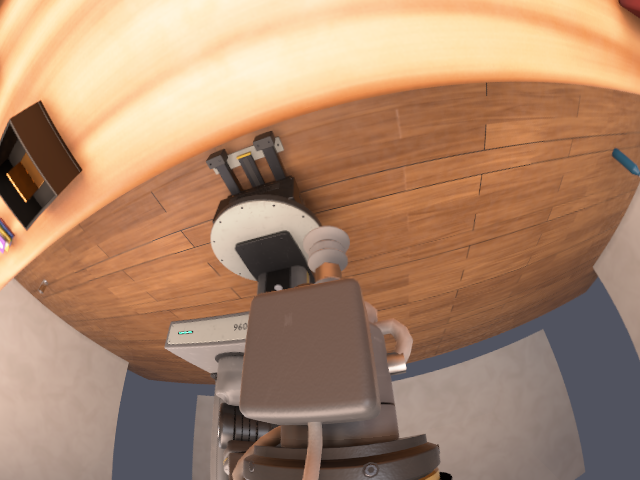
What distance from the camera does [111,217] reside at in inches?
41.36

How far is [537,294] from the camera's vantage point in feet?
6.847

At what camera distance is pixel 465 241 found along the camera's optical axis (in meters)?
1.351

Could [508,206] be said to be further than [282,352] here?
Yes

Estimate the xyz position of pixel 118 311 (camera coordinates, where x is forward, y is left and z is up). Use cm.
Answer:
(176.1, 184.9, -65.6)

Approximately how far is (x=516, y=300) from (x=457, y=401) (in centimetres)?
228.9

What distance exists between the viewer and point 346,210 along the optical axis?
114.5 centimetres

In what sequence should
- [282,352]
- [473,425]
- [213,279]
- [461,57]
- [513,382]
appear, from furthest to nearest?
[513,382]
[473,425]
[213,279]
[461,57]
[282,352]

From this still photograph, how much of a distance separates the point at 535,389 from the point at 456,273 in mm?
3755

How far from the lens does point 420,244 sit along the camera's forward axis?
134.0cm

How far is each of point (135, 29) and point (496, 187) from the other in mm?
1431

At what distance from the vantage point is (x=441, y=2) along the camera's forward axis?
0.297 ft

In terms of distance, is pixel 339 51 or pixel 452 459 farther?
pixel 452 459

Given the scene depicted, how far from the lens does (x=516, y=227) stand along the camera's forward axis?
129.6 cm

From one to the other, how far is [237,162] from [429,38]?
920mm

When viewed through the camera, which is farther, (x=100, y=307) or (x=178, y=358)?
(x=178, y=358)

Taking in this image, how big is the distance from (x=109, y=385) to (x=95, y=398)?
1.153ft

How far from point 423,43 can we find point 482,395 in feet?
15.686

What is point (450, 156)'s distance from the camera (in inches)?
37.75

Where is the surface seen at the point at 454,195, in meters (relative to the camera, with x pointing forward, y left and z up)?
(1.109, -0.655, 0.217)

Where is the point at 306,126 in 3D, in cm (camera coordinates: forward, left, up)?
(85.7, 4.9, 41.0)

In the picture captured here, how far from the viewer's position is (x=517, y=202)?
3.775 ft

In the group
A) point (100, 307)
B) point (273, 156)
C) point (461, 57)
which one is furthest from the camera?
point (100, 307)
